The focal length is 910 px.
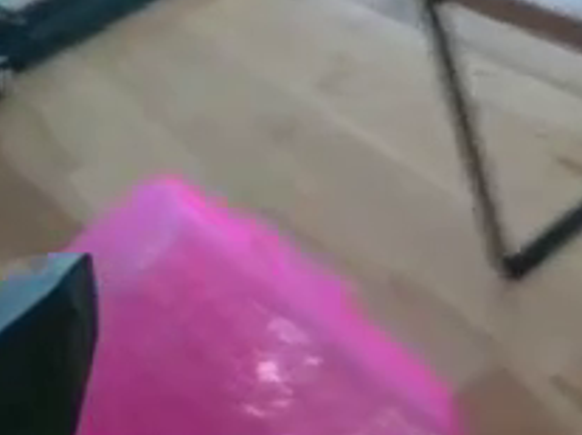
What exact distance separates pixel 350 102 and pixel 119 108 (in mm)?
168

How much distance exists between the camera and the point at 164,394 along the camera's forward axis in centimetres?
39.1

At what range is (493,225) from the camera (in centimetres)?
36.3

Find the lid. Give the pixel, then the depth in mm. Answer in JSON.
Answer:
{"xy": [257, 383], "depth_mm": 380}

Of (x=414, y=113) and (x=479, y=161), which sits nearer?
(x=479, y=161)

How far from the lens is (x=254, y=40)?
61.8 centimetres

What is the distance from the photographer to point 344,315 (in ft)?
1.271

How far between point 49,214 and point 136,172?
0.054m

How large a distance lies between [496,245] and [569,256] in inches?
1.35

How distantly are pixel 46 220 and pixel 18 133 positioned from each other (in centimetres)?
11.9

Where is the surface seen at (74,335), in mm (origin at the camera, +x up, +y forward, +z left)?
(-13, 104, 23)

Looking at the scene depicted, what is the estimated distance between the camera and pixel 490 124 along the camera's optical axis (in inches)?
18.21

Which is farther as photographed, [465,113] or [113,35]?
[113,35]

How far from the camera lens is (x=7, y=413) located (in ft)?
0.292

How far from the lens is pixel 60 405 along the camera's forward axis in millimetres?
101

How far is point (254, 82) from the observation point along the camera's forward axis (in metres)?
0.573

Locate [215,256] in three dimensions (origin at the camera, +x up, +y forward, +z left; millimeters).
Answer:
(-17, 435, 35)
